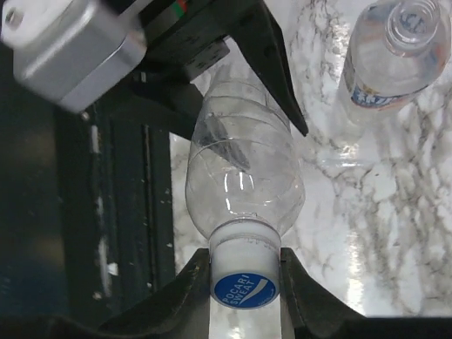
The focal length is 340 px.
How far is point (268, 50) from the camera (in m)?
0.186
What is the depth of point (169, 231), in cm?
44.9
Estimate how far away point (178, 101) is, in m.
0.213
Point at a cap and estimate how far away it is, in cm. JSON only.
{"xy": [245, 246], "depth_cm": 13.4}
